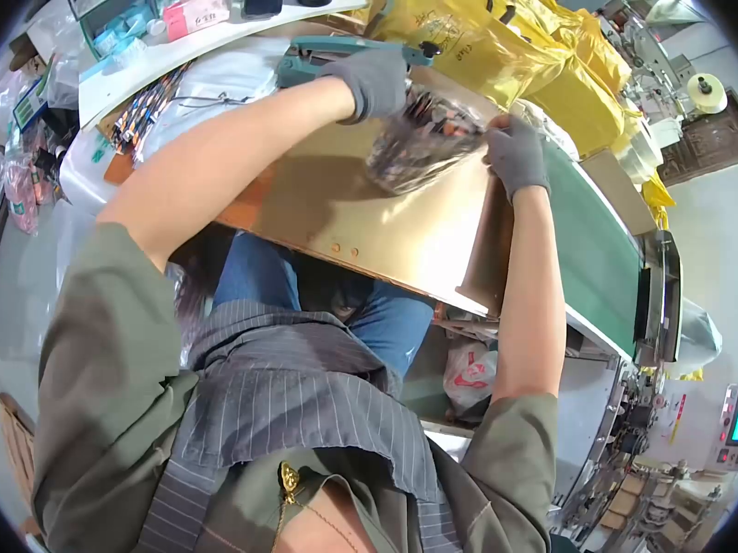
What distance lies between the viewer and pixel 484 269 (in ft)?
1.81

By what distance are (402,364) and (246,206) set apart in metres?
0.41

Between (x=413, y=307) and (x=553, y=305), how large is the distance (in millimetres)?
337

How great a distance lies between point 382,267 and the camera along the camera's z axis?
2.148ft

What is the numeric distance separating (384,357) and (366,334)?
0.181 ft

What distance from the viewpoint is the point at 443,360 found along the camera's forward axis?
1.12 m

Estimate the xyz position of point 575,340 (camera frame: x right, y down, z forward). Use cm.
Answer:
(59.8, 18.2, 64.1)

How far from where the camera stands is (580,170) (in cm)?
57.8

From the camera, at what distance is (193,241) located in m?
0.86

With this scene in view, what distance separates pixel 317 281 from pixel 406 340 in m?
0.55

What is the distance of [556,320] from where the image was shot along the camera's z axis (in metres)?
0.24

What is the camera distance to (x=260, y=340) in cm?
39.9

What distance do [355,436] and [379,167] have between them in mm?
408

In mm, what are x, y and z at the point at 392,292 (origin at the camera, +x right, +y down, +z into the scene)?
(48, 32, 569)

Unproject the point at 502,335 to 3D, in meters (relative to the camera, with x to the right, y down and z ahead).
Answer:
(0.149, 0.065, 0.285)

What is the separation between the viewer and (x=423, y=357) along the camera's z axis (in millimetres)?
1183

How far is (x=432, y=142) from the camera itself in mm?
312

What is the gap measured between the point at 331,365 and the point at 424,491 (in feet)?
0.78
